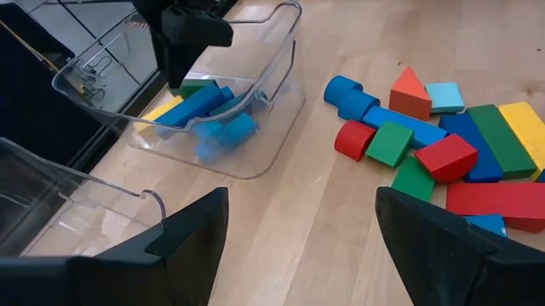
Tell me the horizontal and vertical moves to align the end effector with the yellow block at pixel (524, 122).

right 8 inches, then up 0 inches

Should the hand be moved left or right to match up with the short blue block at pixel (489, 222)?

right

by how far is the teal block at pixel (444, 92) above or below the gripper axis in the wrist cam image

up 1 inch

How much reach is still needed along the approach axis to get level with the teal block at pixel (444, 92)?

7 inches

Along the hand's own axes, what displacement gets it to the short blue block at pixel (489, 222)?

right 6 inches, then down 2 inches, then forward 3 inches

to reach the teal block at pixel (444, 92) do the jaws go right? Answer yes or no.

yes

